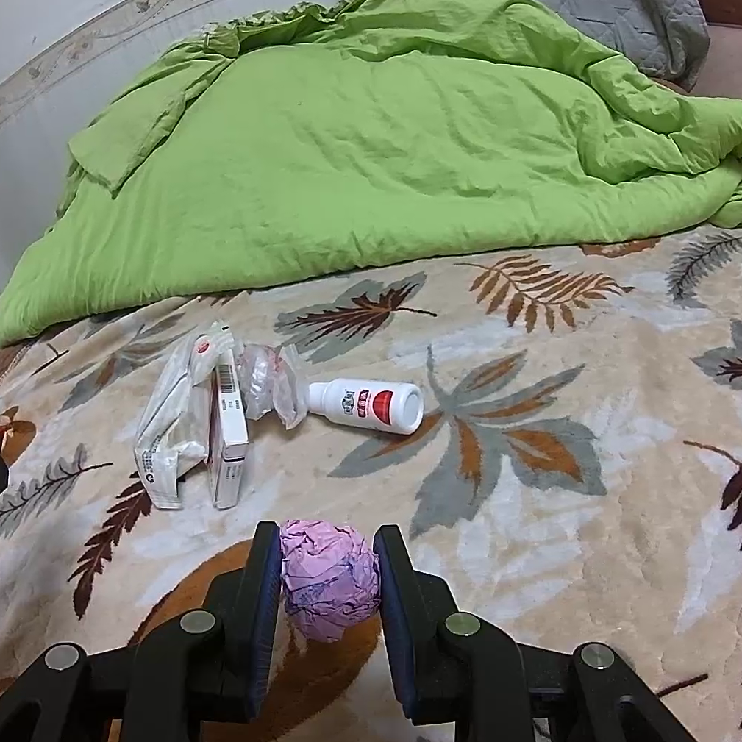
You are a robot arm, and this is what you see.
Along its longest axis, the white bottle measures eight centimetres.
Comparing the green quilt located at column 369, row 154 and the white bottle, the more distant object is the green quilt.
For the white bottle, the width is three centimetres.
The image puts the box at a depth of twenty-five centimetres.
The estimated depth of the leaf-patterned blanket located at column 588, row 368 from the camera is twenty-seven centimetres.
